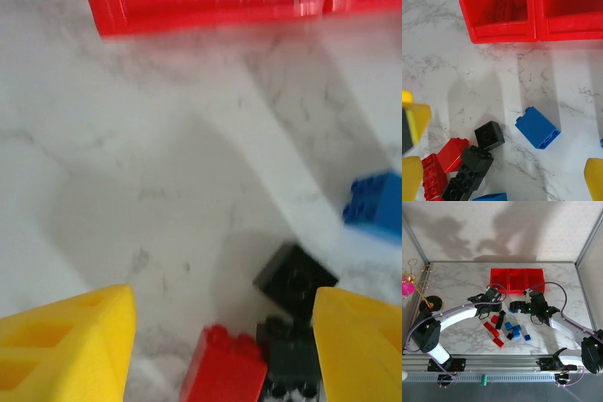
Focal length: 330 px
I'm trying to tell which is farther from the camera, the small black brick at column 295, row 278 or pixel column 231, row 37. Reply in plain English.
Pixel column 231, row 37 is the farther one.

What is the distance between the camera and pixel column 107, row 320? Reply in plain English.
Somewhere near 7.7 centimetres.

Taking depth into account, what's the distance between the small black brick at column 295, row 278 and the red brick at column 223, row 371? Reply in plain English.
~5.8 centimetres

